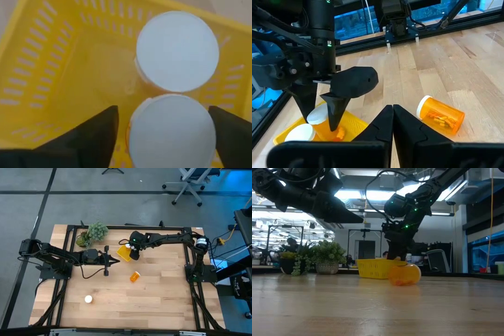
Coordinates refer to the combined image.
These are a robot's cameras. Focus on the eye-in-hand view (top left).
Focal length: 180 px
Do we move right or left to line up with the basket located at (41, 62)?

left

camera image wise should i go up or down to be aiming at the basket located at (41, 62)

up

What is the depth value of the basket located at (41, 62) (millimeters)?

130 mm

